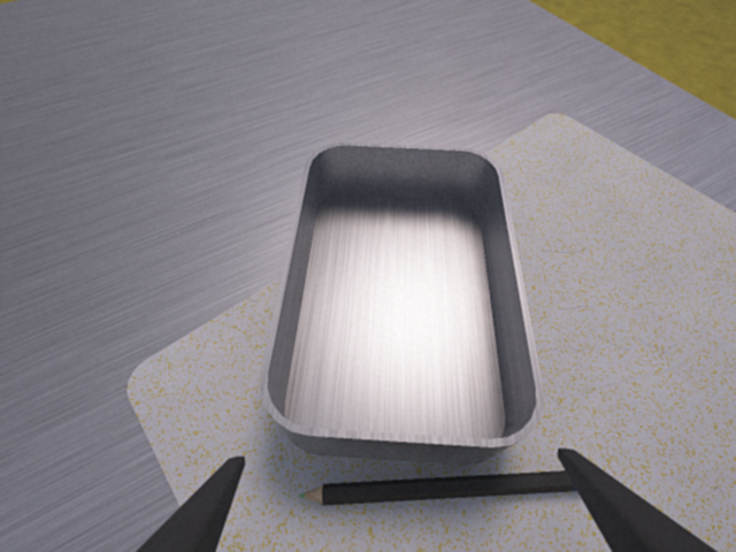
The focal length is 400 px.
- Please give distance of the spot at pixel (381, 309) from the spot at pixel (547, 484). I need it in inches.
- About 5 inches
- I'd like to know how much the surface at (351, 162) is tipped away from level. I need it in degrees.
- About 90°
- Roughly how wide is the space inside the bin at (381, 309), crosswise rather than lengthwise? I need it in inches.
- About 4 inches
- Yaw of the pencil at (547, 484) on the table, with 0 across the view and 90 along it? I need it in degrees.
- About 3°
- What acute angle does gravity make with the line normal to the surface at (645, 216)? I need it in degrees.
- About 0°
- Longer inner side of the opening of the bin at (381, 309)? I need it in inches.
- About 7 inches
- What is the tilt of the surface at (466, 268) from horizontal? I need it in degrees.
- About 0°
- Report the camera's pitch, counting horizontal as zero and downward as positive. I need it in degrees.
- About 57°
